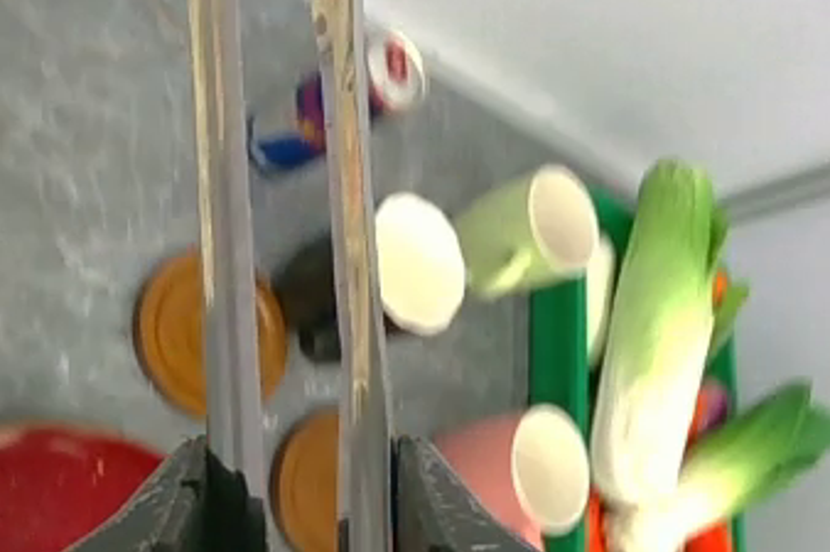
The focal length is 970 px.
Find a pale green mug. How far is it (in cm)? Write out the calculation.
Position in the image: (531, 236)
Opposite edges: (511, 181), (544, 286)
Size in pixels = √((544 - 511)² + (286 - 181)²) = 110 px
True size ≈ 8.2 cm
Depth = focal length × true size / size in pixels = 970 × 8.2 / 110 = 72.3 cm
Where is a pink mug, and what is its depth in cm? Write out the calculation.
Position in the image: (519, 464)
Opposite edges: (494, 419), (568, 525)
Size in pixels = √((568 - 494)² + (525 - 419)²) = 129 px
True size ≈ 8.8 cm
Depth = focal length × true size / size in pixels = 970 × 8.8 / 129 = 66.2 cm
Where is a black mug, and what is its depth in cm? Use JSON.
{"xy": [421, 273], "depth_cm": 58.8}
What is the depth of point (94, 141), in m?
0.592
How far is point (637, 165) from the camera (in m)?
0.993
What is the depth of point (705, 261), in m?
0.787
